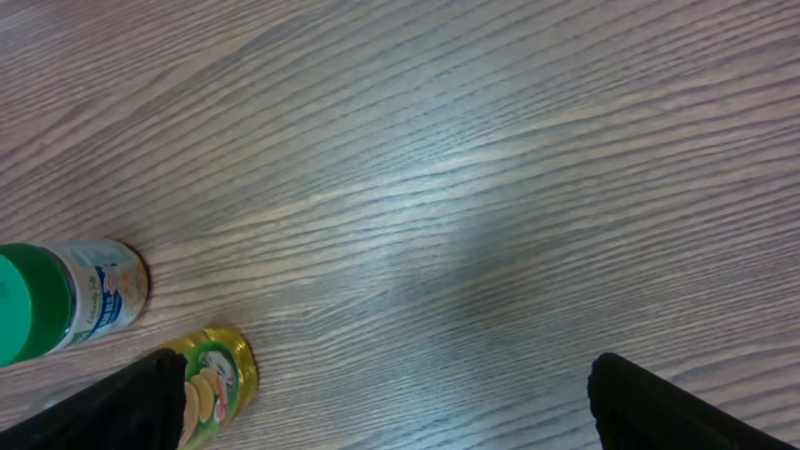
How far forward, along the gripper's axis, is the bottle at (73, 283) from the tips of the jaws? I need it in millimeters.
~121 mm
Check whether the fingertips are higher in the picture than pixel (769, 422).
yes
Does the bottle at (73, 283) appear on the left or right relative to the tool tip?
left
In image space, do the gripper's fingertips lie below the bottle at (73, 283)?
yes
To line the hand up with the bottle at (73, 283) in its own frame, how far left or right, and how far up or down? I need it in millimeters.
185 mm left, then 55 mm down
